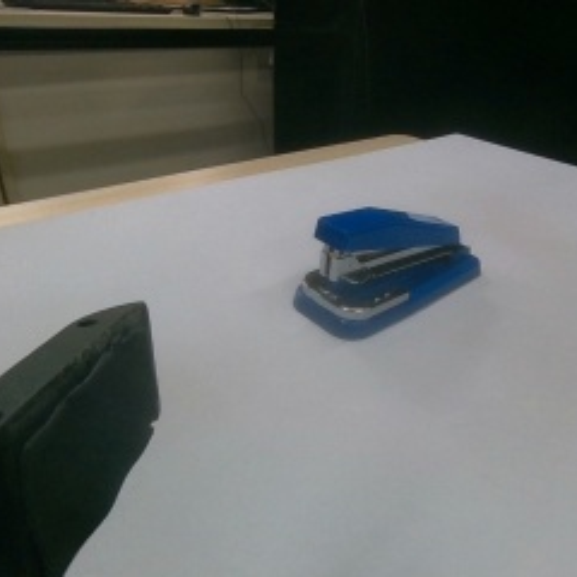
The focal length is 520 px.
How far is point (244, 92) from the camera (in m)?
1.818
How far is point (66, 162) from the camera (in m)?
1.454
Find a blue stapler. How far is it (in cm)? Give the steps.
Pixel: (395, 260)
Edges: (297, 304), (446, 221)
Apparent size = √((446 − 297)² + (304 − 221)²) = 171 px
True size ≈ 11.1 cm
Distance from the camera = focal length × true size ÷ apparent size = 520 × 11.1 ÷ 171 = 33.8 cm
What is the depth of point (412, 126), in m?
1.191
